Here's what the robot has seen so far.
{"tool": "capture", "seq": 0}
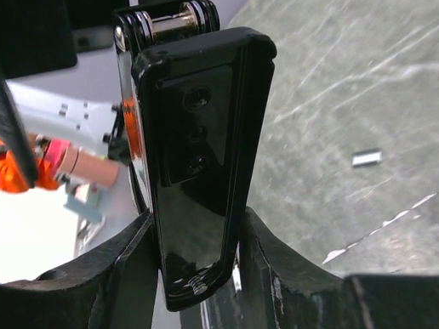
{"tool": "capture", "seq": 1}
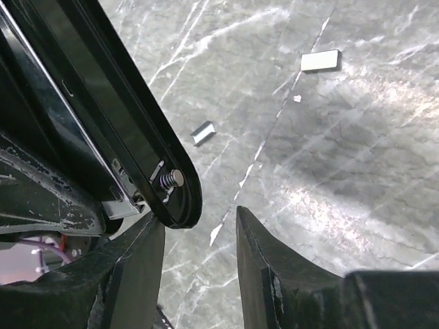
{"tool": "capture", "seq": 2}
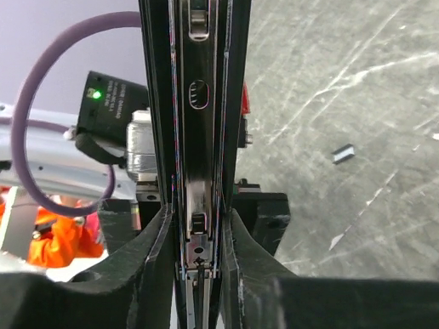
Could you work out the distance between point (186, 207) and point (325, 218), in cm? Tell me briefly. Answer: roughly 28.3 cm
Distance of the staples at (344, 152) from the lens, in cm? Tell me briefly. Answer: Around 37.2 cm.
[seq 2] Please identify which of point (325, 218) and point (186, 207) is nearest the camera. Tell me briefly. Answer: It looks like point (186, 207) is nearer.
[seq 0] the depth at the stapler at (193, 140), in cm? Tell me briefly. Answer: Its depth is about 8.2 cm.
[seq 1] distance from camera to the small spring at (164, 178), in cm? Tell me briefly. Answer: 12.4 cm, roughly.
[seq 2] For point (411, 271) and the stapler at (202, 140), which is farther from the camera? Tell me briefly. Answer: Point (411, 271), by depth.
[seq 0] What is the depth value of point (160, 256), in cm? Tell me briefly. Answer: The depth is 11.6 cm.
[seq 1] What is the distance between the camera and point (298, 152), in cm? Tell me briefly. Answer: 25.8 cm from the camera.
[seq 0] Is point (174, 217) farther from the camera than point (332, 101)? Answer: Nope.
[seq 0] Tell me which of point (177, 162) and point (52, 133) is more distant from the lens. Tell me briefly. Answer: Point (52, 133), I'd say.
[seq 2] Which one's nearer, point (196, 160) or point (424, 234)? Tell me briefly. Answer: Point (196, 160), by the look of it.
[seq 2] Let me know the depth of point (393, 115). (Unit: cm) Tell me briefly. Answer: Point (393, 115) sits about 32.8 cm away.
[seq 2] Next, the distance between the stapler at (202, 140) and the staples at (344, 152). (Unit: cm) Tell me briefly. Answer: 29.5 cm or so.
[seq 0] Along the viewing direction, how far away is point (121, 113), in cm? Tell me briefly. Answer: Roughly 47.5 cm from the viewpoint.
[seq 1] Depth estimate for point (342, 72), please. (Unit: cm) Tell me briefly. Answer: 24.0 cm from the camera.
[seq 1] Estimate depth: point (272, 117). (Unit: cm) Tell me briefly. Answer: Estimated at 27.4 cm.
